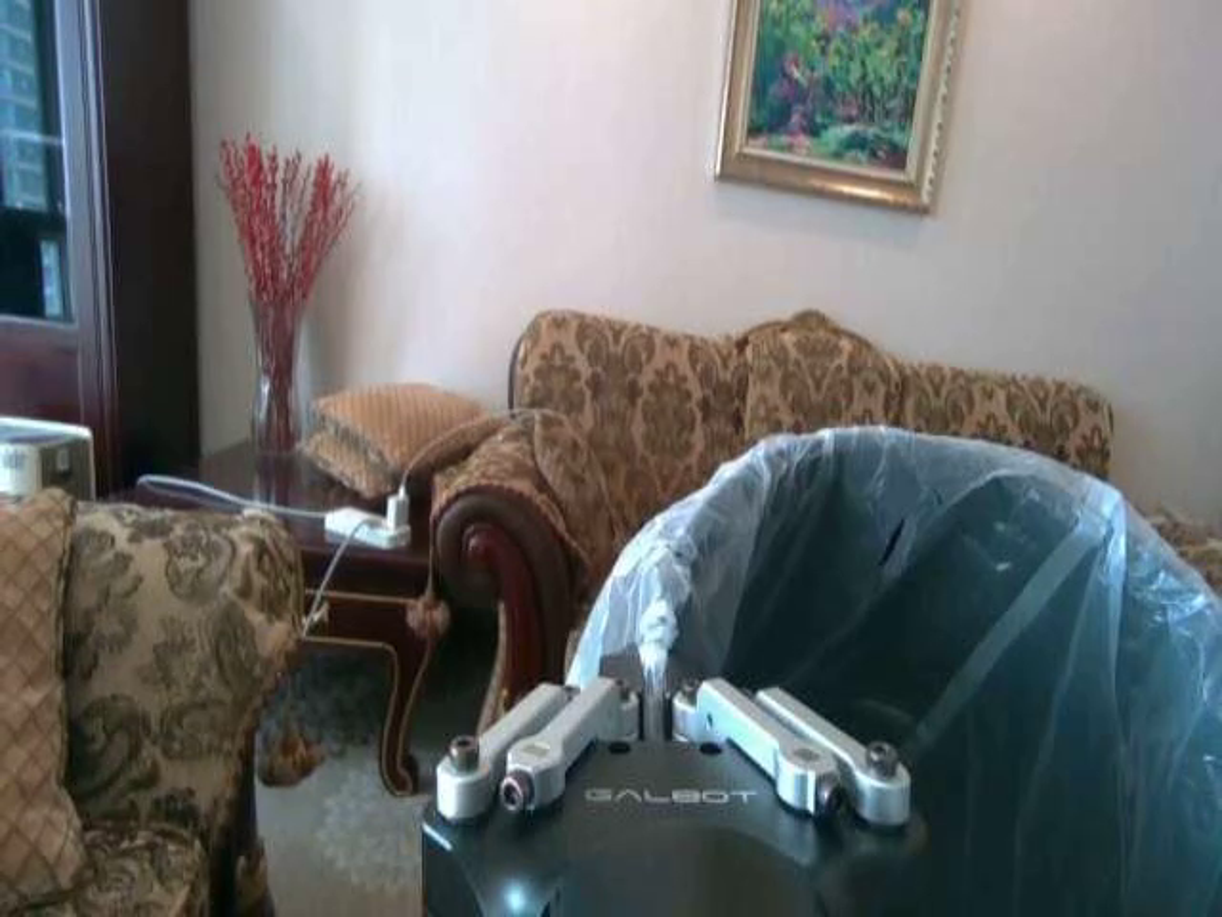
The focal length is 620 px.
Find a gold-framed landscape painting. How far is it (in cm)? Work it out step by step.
Position in the image: (837, 85)
Edge pixels: (726, 85), (946, 106)
Apparent size = sqrt((946 - 726)**2 + (106 - 85)**2) = 221 px
True size ~ 81.7 cm
Depth = focal length * true size / apparent size = 620 * 81.7 / 221 = 229.2 cm
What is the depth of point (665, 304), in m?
2.309
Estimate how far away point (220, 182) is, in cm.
214.7
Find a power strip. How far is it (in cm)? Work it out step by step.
Position in the image: (375, 533)
Edge pixels: (325, 515), (407, 541)
Apparent size = sqrt((407 - 325)**2 + (541 - 515)**2) = 86 px
True size ~ 21.8 cm
Depth = focal length * true size / apparent size = 620 * 21.8 / 86 = 157.2 cm
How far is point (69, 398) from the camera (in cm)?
180.6
